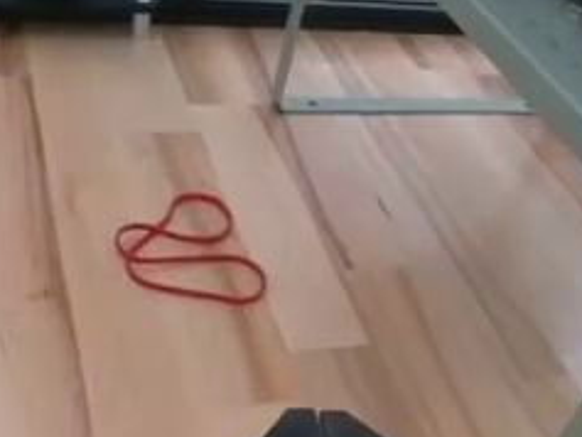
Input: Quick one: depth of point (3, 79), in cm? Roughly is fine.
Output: around 49 centimeters
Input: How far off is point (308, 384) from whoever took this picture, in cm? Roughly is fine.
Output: around 35 centimeters
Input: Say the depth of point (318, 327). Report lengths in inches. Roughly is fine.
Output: around 15 inches
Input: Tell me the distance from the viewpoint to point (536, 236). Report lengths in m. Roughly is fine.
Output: around 0.48 meters
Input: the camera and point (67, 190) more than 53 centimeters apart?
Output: nope
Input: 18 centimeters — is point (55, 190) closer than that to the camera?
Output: nope
